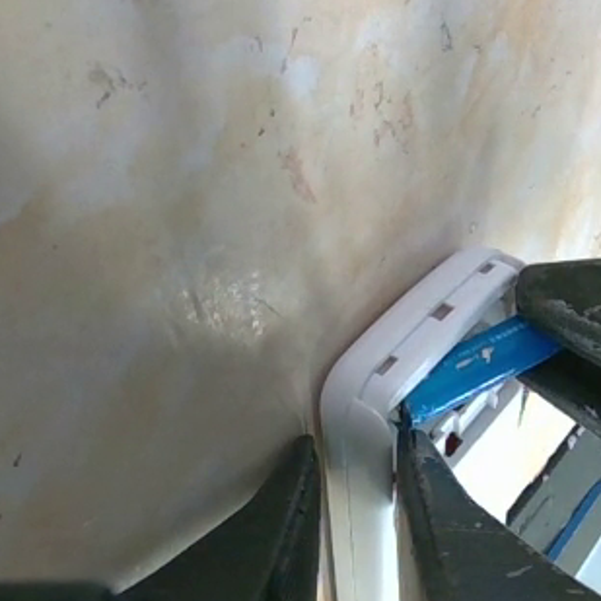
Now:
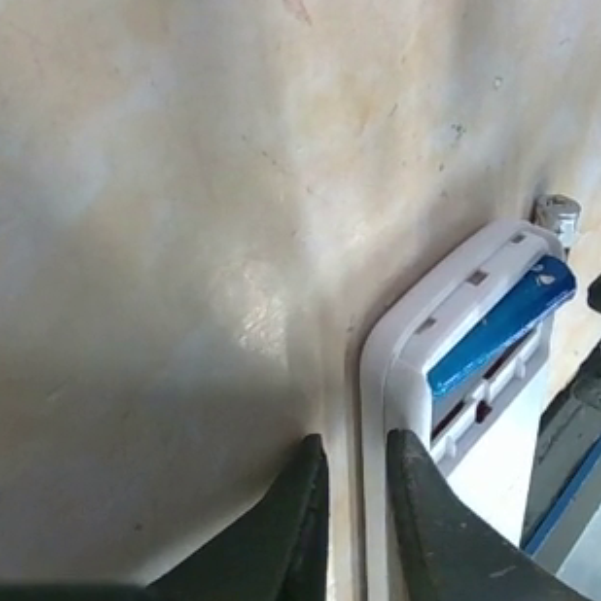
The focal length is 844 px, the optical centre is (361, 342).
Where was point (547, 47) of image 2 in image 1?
[517, 192]
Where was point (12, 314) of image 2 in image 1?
[60, 458]
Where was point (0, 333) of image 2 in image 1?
[49, 475]
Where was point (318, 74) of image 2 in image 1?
[319, 241]
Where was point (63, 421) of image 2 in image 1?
[92, 543]
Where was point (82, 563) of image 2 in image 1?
out of view
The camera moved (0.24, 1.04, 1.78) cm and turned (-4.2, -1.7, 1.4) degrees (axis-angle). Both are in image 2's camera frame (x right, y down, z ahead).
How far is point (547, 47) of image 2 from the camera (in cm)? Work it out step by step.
Match in image 1: (517, 192)
Lens distortion: small
Without the rotation = (517, 192) rotated by (4.2, 1.7, -1.4) degrees = (541, 122)
Parallax in y = 122 − 47 = 75 px
Pixels from centre = 122 − 342 = -220 px
Depth = (focal length × move down − pixels from centre × move ahead) ÷ parallax = (844 × 1.04 − (-220) × 1.78) ÷ 75 = (877.76 − (-391.6)) ÷ 75 = 1269.36 ÷ 75 = 16.9 cm
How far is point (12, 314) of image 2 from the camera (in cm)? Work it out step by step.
Match in image 1: (60, 458)
Lens distortion: small
Without the rotation = (60, 458) rotated by (4.2, 1.7, -1.4) degrees = (92, 402)
Parallax in y = 402 − 314 = 88 px
Pixels from centre = 402 − 342 = 60 px
Depth = (focal length × move down − pixels from centre × move ahead) ÷ parallax = (844 × 1.04 − 60 × 1.78) ÷ 88 = (877.76 − 106.8) ÷ 88 = 770.96 ÷ 88 = 8.8 cm
